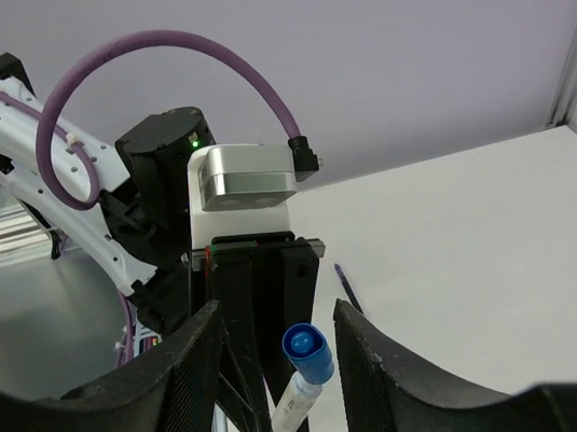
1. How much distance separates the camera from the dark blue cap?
15.5 cm
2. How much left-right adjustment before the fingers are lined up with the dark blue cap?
Right: 1.0 cm
